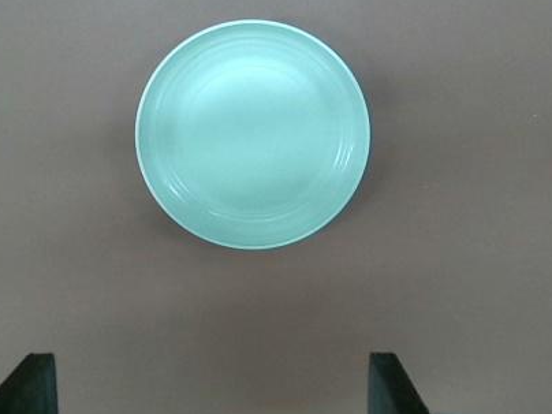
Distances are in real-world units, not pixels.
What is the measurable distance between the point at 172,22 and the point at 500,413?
50.5 cm

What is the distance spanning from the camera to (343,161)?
464 millimetres

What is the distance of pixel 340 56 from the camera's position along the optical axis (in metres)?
0.448

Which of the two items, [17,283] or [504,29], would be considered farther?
[17,283]

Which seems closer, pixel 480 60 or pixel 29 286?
pixel 480 60

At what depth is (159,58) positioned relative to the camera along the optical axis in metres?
0.439

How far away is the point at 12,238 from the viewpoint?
48.7 centimetres

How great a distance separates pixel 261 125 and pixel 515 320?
1.038 ft

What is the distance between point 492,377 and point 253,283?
0.263 metres

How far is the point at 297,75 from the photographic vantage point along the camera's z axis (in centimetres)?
44.6

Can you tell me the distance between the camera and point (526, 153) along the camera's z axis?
0.484 meters

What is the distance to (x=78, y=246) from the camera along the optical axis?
492mm

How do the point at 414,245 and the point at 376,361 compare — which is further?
the point at 414,245

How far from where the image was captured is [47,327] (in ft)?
1.701

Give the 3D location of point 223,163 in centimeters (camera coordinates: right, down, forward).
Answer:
(-4.7, -3.9, 46.8)

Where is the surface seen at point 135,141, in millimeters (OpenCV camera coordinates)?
(-124, -58, 461)

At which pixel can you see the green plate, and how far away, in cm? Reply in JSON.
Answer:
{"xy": [253, 131], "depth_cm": 46.1}

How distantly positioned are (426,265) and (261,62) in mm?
247
